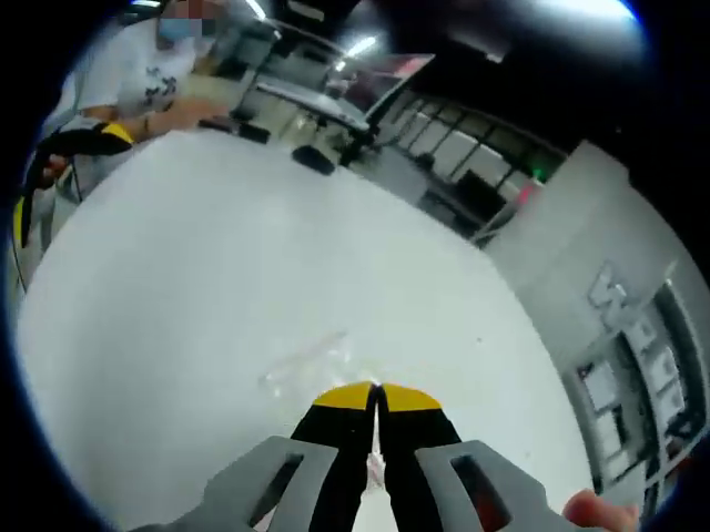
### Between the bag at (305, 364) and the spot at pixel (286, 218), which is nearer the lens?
The bag at (305, 364).

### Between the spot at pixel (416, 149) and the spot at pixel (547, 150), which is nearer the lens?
The spot at pixel (547, 150).

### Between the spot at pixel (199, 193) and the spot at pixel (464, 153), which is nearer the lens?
The spot at pixel (199, 193).

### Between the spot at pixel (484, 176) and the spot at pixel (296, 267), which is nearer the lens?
The spot at pixel (296, 267).

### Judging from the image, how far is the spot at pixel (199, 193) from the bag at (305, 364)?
23 centimetres.

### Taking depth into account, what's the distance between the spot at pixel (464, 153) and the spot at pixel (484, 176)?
62 centimetres.

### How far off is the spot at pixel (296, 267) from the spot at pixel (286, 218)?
8 centimetres.

